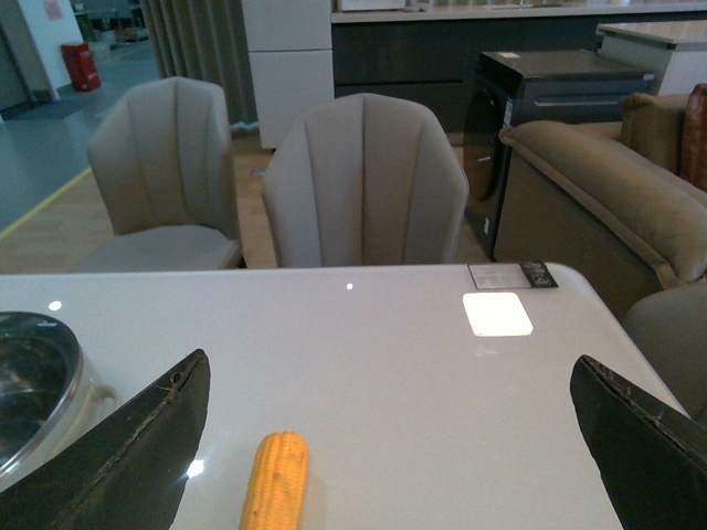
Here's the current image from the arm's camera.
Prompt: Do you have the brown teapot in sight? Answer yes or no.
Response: no

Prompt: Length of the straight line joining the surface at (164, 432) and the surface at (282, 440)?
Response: 366 millimeters

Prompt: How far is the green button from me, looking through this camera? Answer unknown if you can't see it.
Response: unknown

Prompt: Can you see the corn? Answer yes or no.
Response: yes

